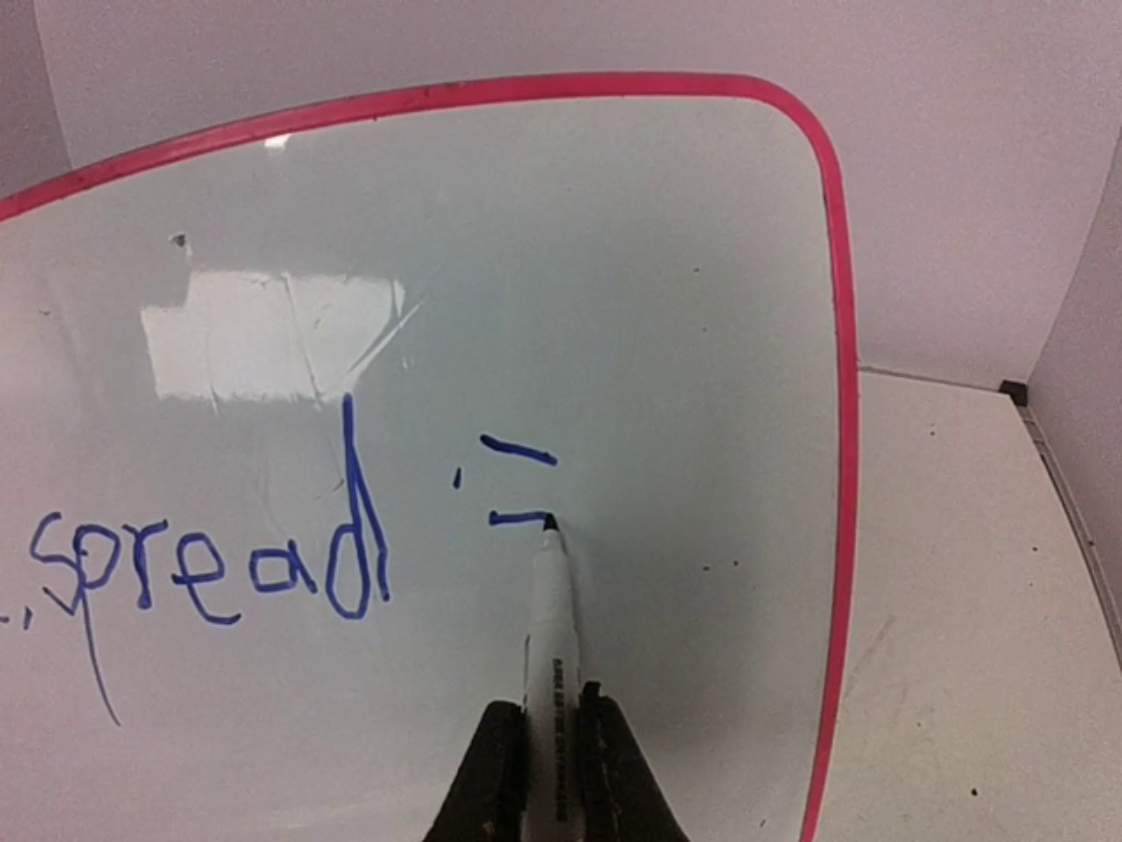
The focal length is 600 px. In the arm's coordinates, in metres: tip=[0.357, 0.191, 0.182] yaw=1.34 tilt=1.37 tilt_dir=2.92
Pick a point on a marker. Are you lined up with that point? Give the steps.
Marker: pixel (547, 649)
Going straight down, the gripper lands at: (561, 725)
Gap right in the image ≈ -0.003 m
Gap up in the image ≈ 0.013 m
Image right, in the arm's axes = (cos(yaw), sin(yaw)) = (cos(1.34), sin(1.34)) = (0.229, 0.973)
Image up, in the arm's axes = (-sin(yaw), cos(yaw)) = (-0.973, 0.229)
Move = gap right · image right + gap up · image up = -0.003 · (0.229, 0.973) + 0.013 · (-0.973, 0.229) = (-0.013, 0.000) m
Target = tip + move = (0.357, 0.191) + (-0.013, 0.000) = (0.344, 0.191) m
Length of the move = √((-0.013)² + 0.000²) = 0.013 m
Lined up (within 0.02 m)? 0.013 < 0.02, so yes
